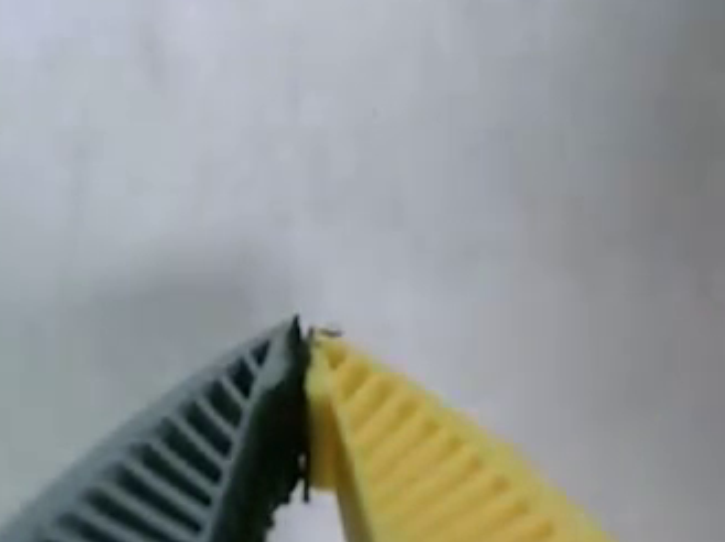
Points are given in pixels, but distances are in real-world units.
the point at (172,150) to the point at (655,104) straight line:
7 cm
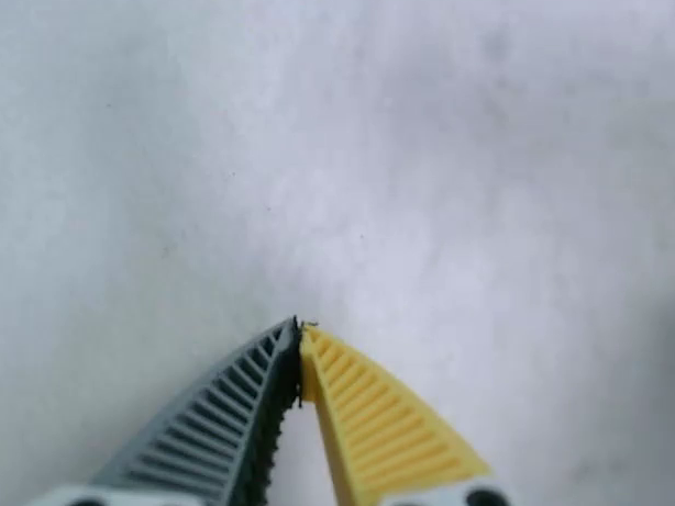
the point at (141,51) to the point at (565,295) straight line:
16 cm
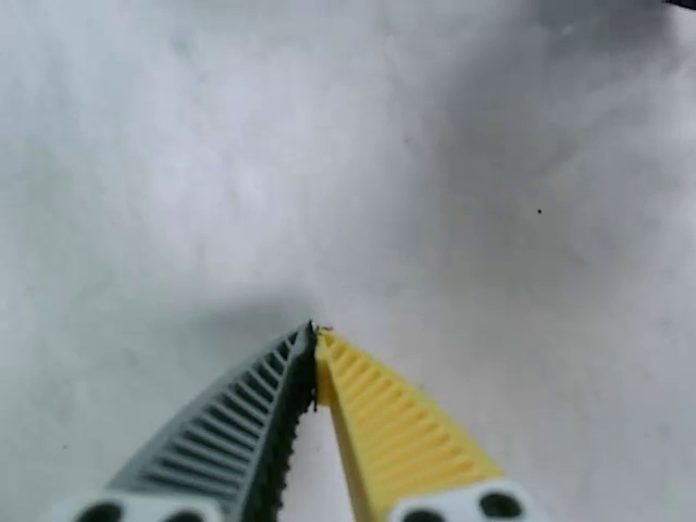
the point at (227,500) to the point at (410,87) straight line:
12 cm
